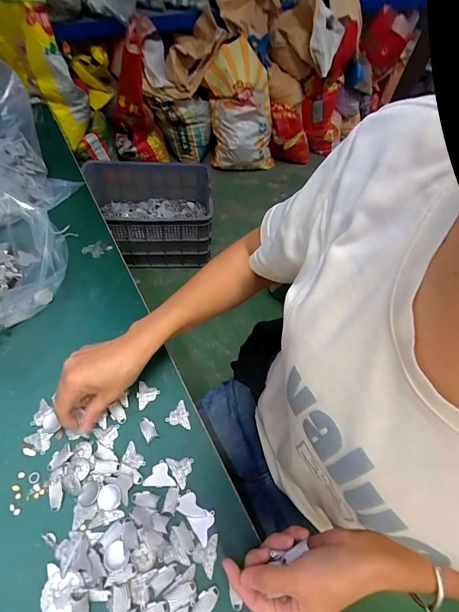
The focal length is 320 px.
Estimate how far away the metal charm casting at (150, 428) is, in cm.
38.6
